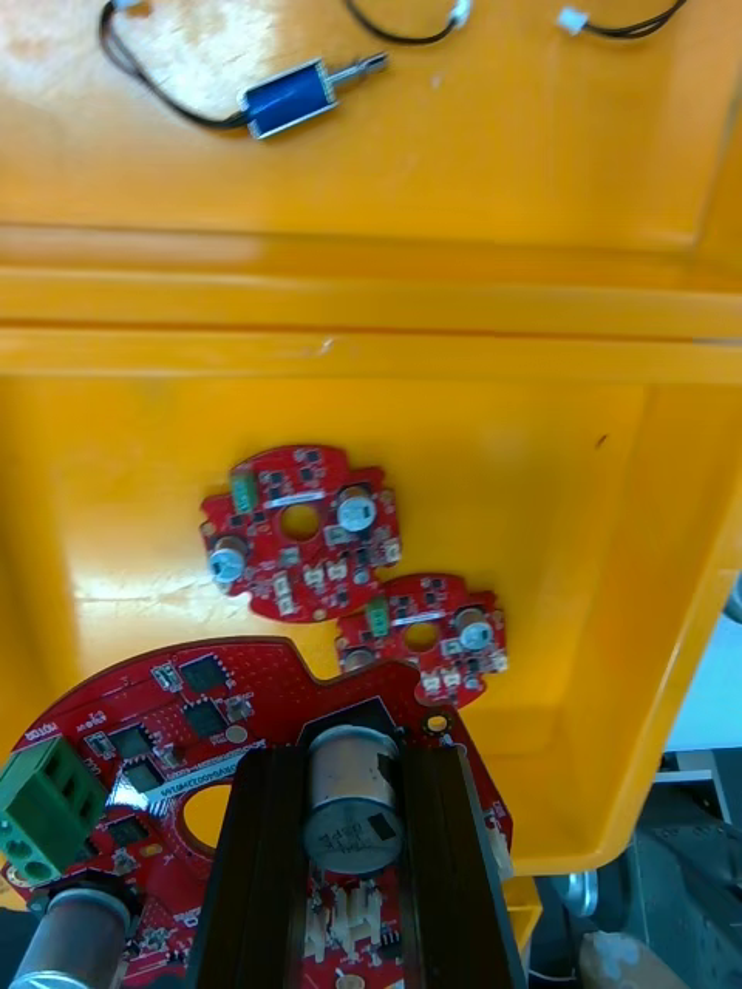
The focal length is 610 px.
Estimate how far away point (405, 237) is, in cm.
23.8
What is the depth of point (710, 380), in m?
0.207
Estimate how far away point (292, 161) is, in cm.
22.2
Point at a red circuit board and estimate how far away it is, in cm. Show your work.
Pixel: (333, 567)
Endpoints: (207, 548), (396, 519)
Apparent size = √((396 − 207)² + (548 − 519)²) = 191 px
True size ≈ 9.0 cm
Depth = focal length × true size ÷ apparent size = 610 × 9.0 ÷ 191 = 28.7 cm
